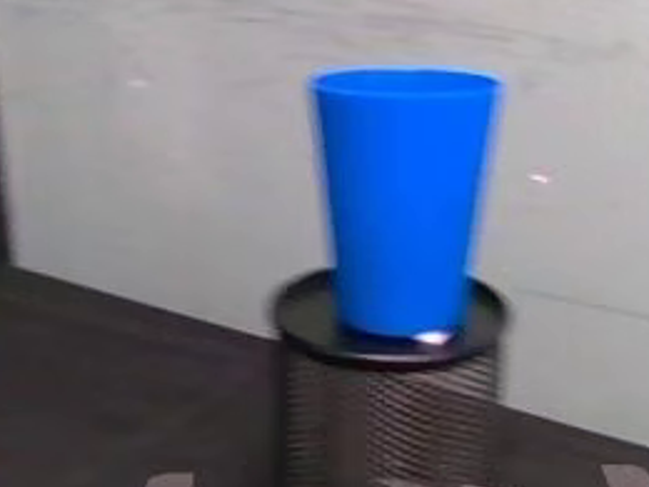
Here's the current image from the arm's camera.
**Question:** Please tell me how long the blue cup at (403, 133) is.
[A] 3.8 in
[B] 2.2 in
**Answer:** A

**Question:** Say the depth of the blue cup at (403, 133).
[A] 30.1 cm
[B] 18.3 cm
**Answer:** A

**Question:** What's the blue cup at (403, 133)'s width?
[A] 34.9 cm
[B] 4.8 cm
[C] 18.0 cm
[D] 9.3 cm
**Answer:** B

